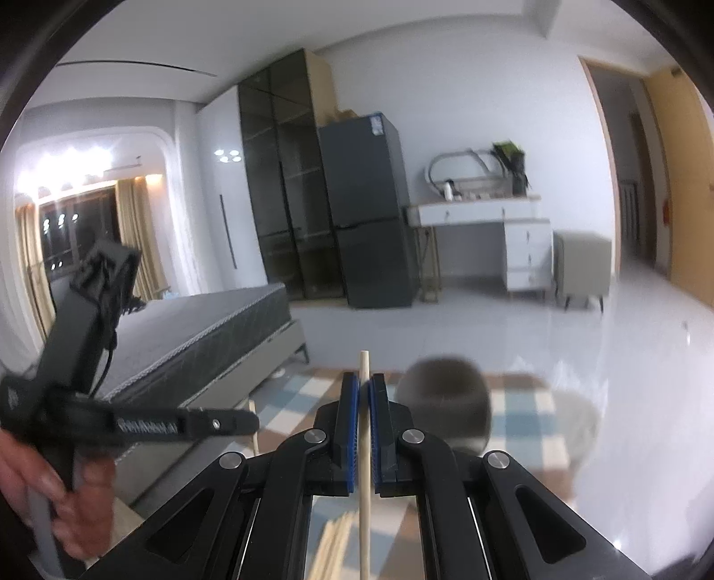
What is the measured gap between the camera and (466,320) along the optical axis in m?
1.628

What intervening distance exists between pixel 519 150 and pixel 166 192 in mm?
4279

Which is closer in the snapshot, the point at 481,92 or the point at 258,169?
the point at 481,92

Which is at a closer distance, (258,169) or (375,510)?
(375,510)

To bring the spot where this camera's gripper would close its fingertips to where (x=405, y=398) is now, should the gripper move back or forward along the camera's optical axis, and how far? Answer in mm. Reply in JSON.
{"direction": "forward", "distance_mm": 171}

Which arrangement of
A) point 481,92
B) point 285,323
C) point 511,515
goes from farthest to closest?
point 481,92 > point 285,323 > point 511,515

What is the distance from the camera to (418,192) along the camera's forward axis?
207.6 cm

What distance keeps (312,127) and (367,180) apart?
680mm

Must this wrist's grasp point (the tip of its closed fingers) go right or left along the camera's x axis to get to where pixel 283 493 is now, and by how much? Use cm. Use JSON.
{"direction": "left", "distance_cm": 2.1}

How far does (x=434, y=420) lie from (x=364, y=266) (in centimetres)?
170.6

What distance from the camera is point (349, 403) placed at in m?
0.099

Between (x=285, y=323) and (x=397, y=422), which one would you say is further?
(x=285, y=323)

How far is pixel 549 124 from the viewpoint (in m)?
1.432

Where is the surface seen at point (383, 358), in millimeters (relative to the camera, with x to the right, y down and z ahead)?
(96, 242, 1375)

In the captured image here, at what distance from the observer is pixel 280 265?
7.586 ft

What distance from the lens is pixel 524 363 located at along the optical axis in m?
1.082

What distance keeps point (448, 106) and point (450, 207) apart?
3.216 feet

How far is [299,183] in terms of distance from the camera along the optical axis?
1.961 metres

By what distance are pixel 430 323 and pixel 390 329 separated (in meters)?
0.252

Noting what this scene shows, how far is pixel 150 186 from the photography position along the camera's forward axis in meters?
3.048

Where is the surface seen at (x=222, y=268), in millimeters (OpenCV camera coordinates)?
(-1460, -432, 2568)

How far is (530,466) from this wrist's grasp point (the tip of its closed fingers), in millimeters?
347

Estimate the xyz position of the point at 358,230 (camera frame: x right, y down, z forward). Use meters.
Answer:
(-0.037, -0.545, 1.845)

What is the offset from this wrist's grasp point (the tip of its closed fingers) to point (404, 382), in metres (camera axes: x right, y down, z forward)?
(0.046, 0.046, 0.177)

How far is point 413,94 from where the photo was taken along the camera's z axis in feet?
5.728

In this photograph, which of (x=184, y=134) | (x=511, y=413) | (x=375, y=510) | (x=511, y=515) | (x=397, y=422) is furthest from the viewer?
(x=184, y=134)

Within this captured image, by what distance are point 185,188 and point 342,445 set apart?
9.873 feet
